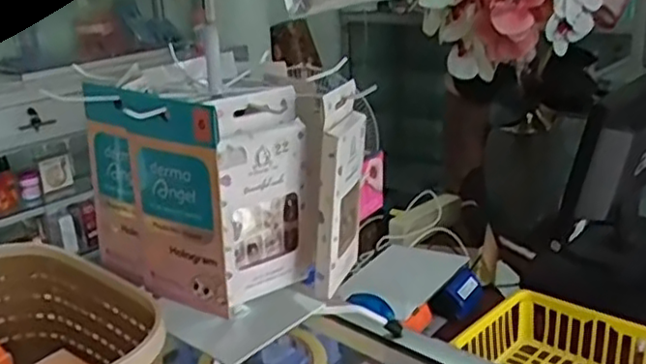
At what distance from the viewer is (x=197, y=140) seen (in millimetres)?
414

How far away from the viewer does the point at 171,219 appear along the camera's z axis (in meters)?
0.444

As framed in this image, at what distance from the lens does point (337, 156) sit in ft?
1.463

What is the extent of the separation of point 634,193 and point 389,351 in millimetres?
670

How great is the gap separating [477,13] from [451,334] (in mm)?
517

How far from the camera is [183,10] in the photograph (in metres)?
2.348

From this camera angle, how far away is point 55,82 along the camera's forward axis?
1833 mm

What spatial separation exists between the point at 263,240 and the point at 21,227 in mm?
1643

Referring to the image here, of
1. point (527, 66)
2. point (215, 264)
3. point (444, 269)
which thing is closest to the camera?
point (215, 264)

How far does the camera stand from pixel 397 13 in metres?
2.791

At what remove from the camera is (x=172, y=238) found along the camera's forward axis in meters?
0.454

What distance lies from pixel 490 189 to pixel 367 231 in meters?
0.272

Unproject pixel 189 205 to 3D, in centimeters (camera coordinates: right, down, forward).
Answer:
(-8.5, 1.5, 43.4)

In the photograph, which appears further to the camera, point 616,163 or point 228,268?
point 616,163

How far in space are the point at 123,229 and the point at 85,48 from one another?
2010mm

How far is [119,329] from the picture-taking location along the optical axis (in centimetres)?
49.5

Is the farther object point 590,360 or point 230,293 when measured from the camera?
point 590,360

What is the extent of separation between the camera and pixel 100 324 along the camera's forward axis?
0.514 m

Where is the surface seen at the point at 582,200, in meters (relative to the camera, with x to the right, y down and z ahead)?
(0.363, 0.026, 0.955)

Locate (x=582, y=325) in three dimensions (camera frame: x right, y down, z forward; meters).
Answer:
(0.344, 0.190, 0.904)

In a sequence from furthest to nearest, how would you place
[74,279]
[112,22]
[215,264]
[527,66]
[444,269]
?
[112,22] > [527,66] > [444,269] > [74,279] > [215,264]

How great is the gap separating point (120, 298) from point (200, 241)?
0.278ft

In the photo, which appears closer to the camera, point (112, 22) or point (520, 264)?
point (520, 264)
